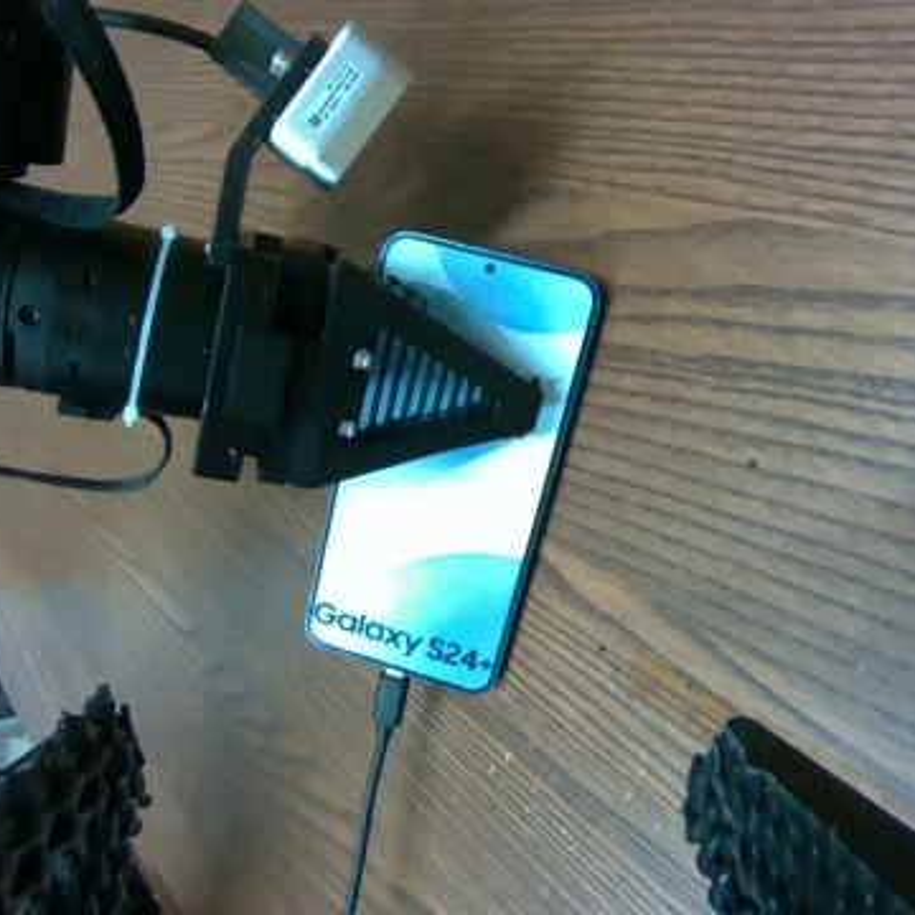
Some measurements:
Operator: What is the projected distance from the fingertips to the phone along the approach direction? (Unit: meters) Return JSON.
Robot: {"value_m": 0.194}
Operator: How big is the sideways gap from the hand to the phone, and which way? (Unit: meters) Return JSON. Count right as positive.
Robot: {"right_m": -0.004}
